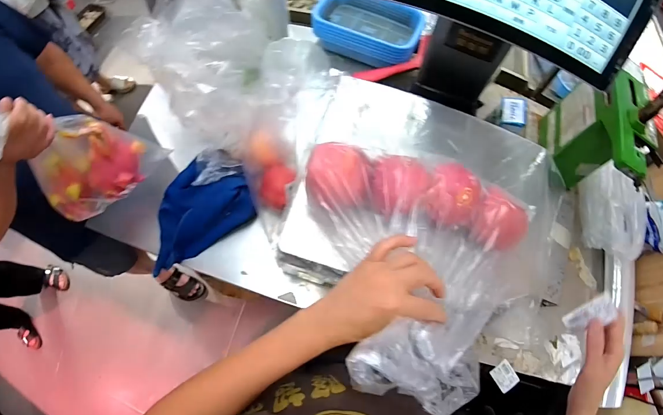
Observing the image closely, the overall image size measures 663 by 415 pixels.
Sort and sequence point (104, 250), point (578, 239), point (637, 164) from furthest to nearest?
point (104, 250), point (578, 239), point (637, 164)

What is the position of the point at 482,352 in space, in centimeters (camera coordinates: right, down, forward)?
(26.4, 24.1, 53.9)

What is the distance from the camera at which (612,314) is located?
0.257 m

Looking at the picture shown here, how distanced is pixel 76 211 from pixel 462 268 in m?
0.563

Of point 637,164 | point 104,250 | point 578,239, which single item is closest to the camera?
point 637,164

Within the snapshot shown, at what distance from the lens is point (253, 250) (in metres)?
0.587

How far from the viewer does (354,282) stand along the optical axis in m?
0.348

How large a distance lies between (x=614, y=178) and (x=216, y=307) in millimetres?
1374

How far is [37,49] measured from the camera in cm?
48.3

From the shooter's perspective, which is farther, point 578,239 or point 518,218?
point 578,239

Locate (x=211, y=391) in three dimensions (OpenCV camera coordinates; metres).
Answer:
(-0.111, 0.168, 0.285)

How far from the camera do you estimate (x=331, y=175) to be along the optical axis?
394 millimetres

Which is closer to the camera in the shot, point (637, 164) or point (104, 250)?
point (637, 164)

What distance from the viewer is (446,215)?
38.0cm

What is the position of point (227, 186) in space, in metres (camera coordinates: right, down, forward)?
(-0.175, -0.037, 0.586)

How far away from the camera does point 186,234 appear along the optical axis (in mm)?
553

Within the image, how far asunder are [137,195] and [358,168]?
1.579ft

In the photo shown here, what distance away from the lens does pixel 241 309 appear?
51.84 inches

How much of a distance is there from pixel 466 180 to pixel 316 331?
0.813 ft

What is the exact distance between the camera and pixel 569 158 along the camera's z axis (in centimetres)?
53.9

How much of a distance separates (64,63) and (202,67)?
448 millimetres

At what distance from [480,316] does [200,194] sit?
1.574ft
